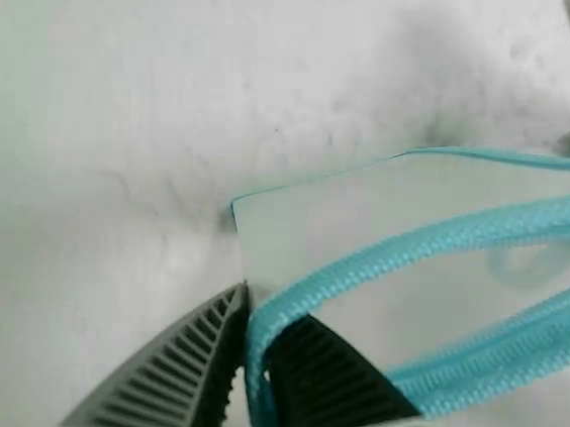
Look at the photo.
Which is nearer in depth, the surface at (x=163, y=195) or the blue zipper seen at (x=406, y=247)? The blue zipper seen at (x=406, y=247)
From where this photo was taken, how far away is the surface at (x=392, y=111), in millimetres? 310mm
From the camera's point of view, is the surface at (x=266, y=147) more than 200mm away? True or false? True
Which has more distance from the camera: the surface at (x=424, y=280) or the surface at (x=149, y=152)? The surface at (x=149, y=152)
